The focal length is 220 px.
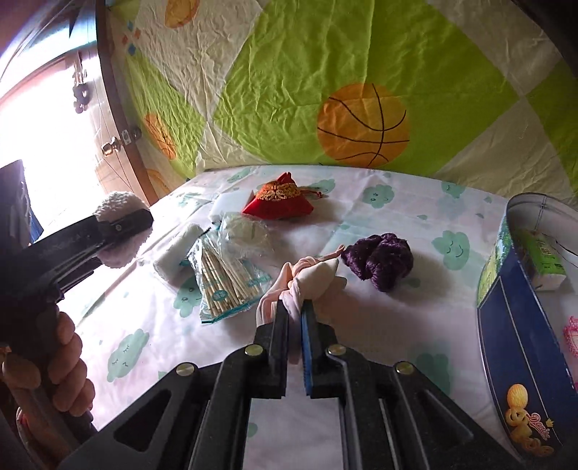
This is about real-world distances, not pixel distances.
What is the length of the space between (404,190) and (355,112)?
135mm

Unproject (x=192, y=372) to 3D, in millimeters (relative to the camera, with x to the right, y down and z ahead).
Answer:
(-34, 42, 61)

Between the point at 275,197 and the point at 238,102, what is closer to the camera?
the point at 275,197

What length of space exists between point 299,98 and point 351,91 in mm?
85

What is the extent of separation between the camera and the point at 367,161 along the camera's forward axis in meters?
0.336

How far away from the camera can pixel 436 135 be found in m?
0.238

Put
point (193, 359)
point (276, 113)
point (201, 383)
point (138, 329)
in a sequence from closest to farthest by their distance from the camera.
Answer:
point (201, 383) < point (193, 359) < point (138, 329) < point (276, 113)

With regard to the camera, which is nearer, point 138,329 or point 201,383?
point 201,383

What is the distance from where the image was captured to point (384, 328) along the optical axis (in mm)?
147

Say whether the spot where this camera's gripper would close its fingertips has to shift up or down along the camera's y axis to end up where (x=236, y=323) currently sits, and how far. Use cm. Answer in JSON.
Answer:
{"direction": "down", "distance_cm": 2.6}

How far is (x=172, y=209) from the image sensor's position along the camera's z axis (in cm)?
40.9

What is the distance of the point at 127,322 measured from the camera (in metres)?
0.194

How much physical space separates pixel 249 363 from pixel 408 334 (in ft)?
0.401

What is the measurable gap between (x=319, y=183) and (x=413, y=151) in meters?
0.164

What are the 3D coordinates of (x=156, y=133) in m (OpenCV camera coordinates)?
(-0.408, -0.349, 0.511)

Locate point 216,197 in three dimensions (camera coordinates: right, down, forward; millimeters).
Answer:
(-142, -96, 395)

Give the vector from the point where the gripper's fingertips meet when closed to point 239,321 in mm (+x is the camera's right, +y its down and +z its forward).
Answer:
(-45, 25, 48)

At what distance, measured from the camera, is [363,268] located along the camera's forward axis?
0.169 metres

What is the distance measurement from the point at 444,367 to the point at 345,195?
0.836ft

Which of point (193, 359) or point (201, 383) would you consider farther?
point (193, 359)

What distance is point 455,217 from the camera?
0.730 ft

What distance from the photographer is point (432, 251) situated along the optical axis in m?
0.192

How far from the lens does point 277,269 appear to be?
0.215 m

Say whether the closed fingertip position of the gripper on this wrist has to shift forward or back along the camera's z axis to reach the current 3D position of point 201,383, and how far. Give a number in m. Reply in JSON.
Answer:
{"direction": "back", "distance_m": 0.066}

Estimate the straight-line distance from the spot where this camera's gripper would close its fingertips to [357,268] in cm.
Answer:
6.9

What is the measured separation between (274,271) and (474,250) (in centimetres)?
21.5

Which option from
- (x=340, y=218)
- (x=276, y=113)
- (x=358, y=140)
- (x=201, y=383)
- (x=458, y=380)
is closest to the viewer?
(x=201, y=383)
